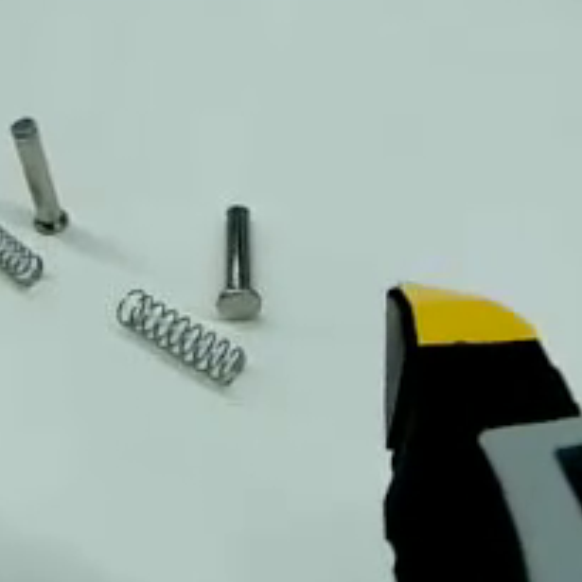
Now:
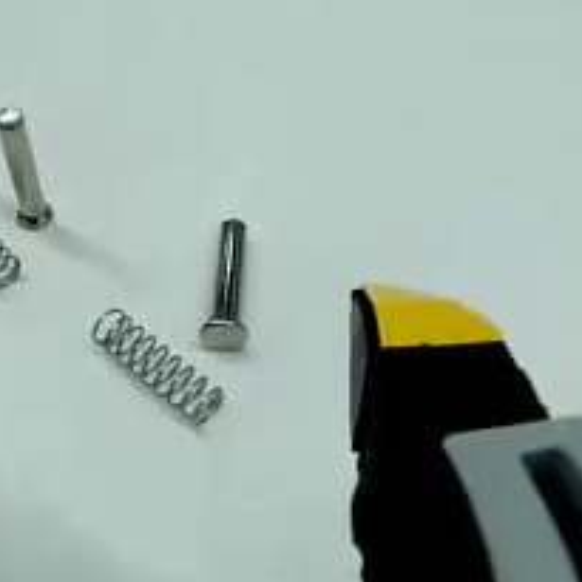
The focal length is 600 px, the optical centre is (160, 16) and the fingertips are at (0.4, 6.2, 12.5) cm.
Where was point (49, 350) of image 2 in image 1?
[74, 336]
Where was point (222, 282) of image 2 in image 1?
[233, 259]
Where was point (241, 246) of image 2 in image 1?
[247, 227]
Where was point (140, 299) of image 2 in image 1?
[158, 283]
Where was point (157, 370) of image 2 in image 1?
[181, 340]
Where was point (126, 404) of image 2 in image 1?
[151, 376]
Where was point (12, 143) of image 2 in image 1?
[28, 152]
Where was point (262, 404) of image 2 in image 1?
[282, 366]
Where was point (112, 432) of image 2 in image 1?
[136, 406]
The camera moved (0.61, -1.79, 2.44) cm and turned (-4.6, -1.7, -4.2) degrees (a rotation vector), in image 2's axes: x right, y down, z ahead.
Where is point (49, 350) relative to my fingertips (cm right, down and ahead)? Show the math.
Match in image 1: (74, 336)
Lens distortion: too large to triangulate
Depth by eye ≈ 19.1 cm
Right of the camera ≈ -4.0 cm
Down from the camera ≈ 12.1 cm
Offset = (right, down, depth) - fingertips = (-4.0, 12.1, 19.1) - (0.4, 6.2, 12.5) = (-4.4, 5.9, 6.6) cm
Between the fingers? no
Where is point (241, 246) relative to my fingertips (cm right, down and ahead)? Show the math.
Match in image 1: (247, 227)
Lens distortion: noticeable, but triangulation still works here
With the camera's turn undone = (247, 227) rotated by (4.6, 1.7, 4.2) degrees = (249, 181)
Disparity in y = 181 - 246 = -65 px
Pixels from centre = 181 - 16 = 165 px
Depth = (focal length × move down - pixels from centre × move ahead) / disparity = (600 × (-1.79) - 165 × 2.44) / (-65) = (-1074 - 402.6) / (-65) = -1476.6 / (-65) = 22.7 cm
Right of the camera ≈ 3.2 cm
Down from the camera ≈ 9.2 cm
Offset = (right, down, depth) - fingertips = (3.2, 9.2, 22.7) - (0.4, 6.2, 12.5) = (2.8, 3.0, 10.2) cm
Between the fingers? no
